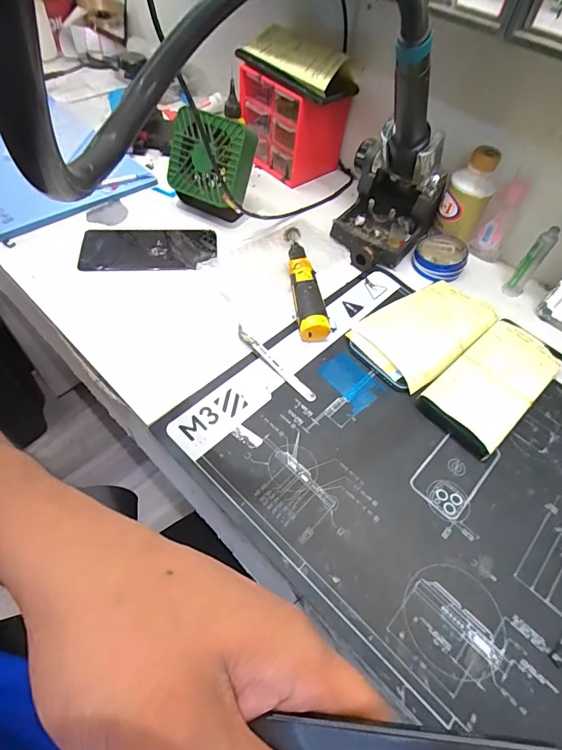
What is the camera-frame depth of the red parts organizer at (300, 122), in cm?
59.4
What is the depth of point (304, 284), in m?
0.454
